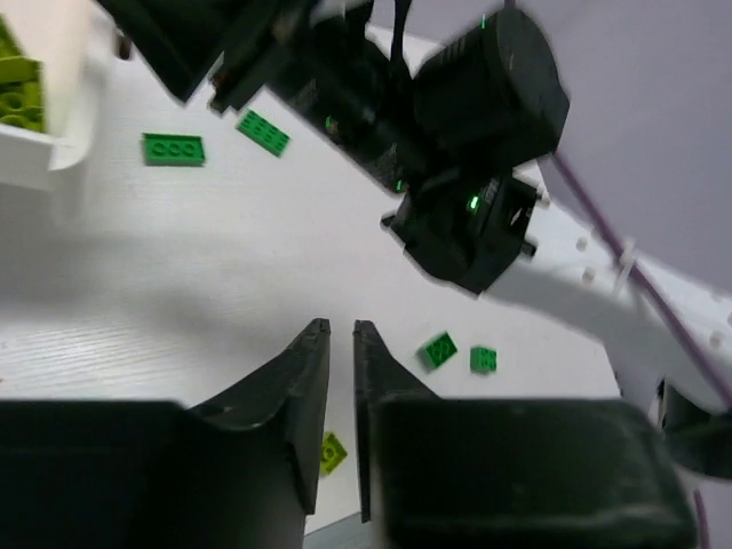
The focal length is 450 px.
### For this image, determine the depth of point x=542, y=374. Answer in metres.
0.694 m

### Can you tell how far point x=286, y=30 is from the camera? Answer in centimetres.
19.1 cm

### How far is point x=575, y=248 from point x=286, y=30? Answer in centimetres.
21.0 cm

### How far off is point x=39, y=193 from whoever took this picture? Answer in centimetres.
42.8 cm

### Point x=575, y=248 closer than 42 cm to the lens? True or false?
true

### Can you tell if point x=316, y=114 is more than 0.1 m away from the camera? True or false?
true

